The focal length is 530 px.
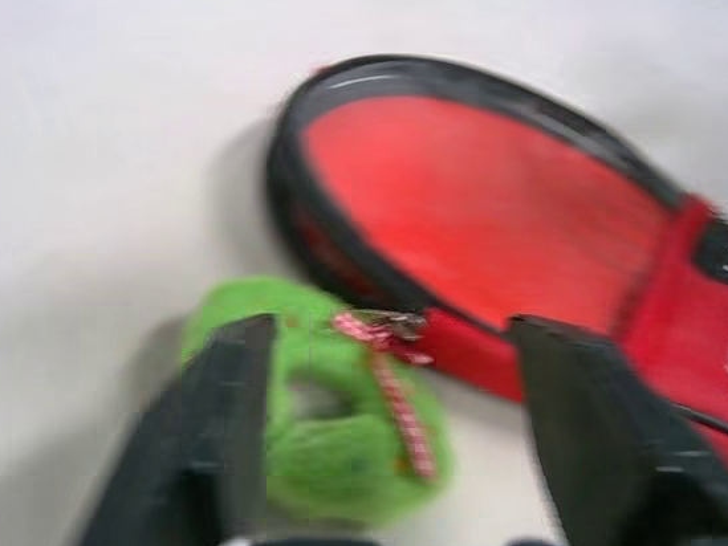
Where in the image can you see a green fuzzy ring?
(345, 410)

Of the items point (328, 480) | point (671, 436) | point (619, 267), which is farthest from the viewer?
point (619, 267)

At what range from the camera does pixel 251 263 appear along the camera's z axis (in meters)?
0.181

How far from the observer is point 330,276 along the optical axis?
0.166 meters

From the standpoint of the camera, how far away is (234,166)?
0.695 feet

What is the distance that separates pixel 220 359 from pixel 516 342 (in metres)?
0.062

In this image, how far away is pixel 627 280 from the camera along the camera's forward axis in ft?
0.676

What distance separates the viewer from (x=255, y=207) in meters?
0.199

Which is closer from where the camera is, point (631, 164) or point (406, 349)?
point (406, 349)

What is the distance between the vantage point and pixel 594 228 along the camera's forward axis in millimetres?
226

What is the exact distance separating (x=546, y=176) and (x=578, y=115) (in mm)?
54

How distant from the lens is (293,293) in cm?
15.2

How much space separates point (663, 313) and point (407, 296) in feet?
0.333

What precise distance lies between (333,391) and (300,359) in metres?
0.013

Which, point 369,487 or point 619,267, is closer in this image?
point 369,487

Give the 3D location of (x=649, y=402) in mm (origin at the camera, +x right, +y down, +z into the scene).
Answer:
(39, 18, 71)

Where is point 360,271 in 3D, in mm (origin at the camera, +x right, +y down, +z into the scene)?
(-1, 0, 157)

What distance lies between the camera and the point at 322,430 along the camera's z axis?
0.123 m
